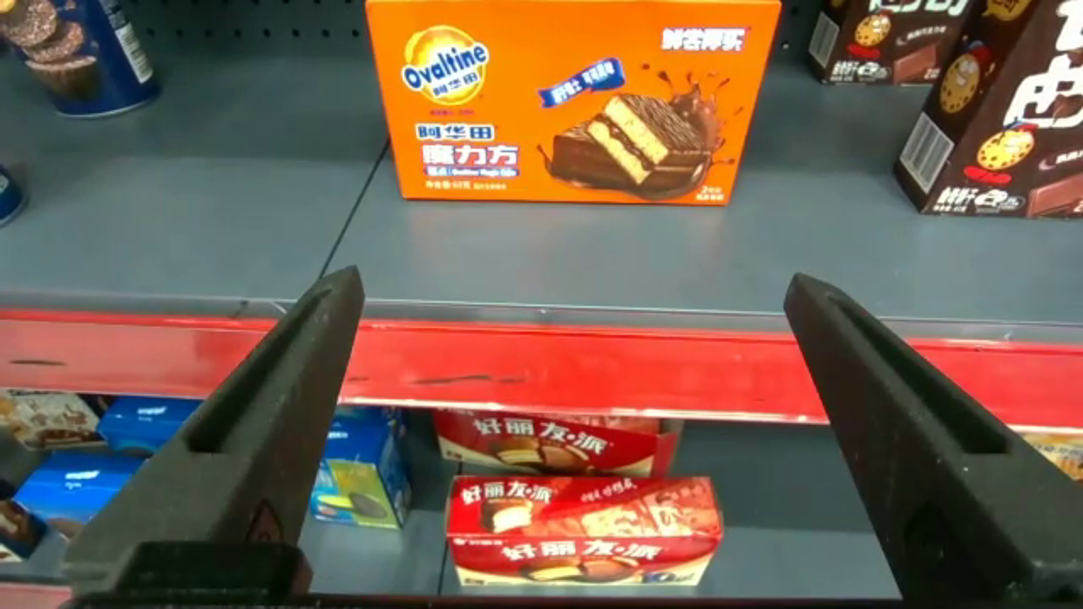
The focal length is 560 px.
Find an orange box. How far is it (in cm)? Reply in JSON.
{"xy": [576, 102], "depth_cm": 27.3}
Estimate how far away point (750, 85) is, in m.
0.267
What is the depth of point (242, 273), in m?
0.259
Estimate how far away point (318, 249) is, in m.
0.270
